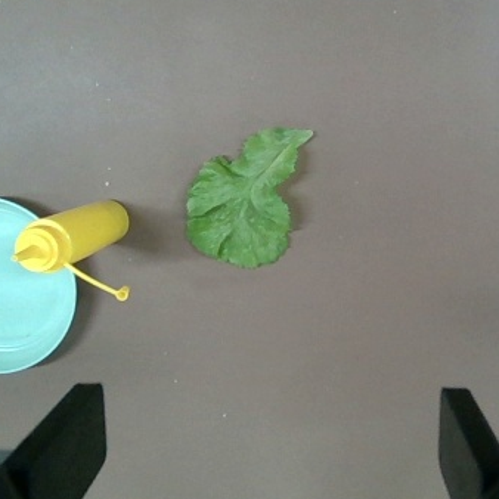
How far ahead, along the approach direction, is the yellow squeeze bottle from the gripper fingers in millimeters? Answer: About 311 millimetres.
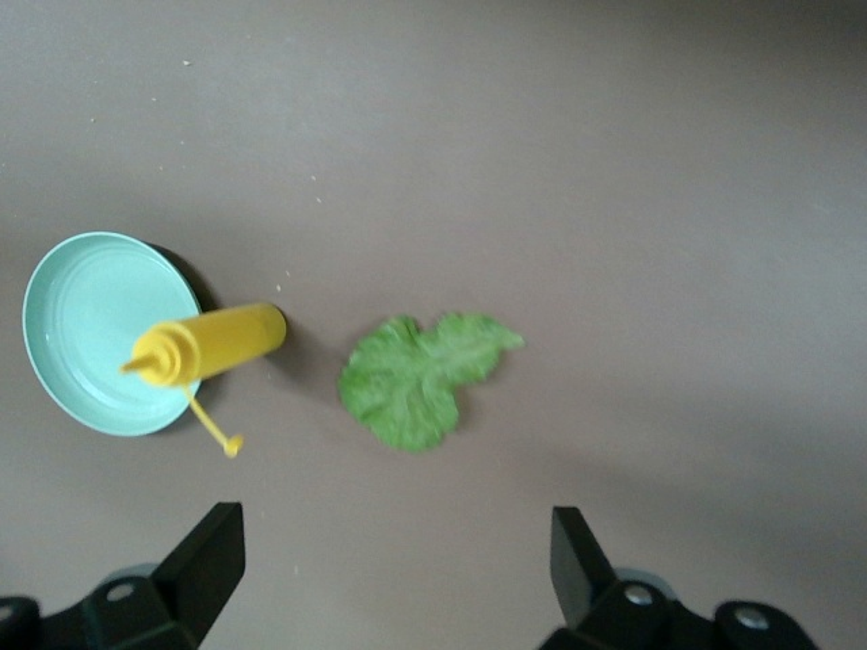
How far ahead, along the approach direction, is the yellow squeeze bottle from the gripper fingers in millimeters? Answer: About 190 millimetres.
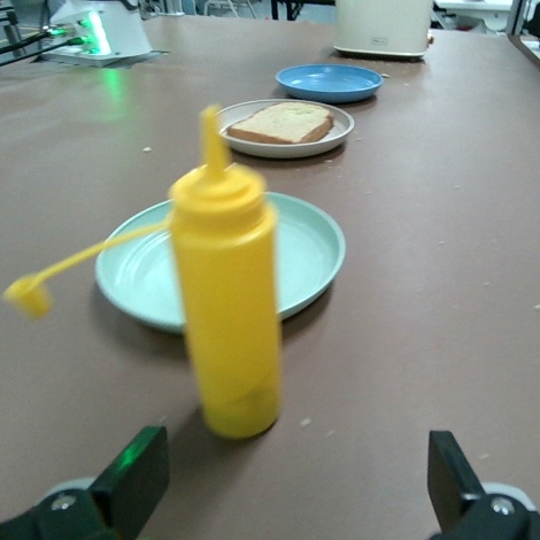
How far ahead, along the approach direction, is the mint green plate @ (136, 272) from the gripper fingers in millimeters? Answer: About 203 millimetres.
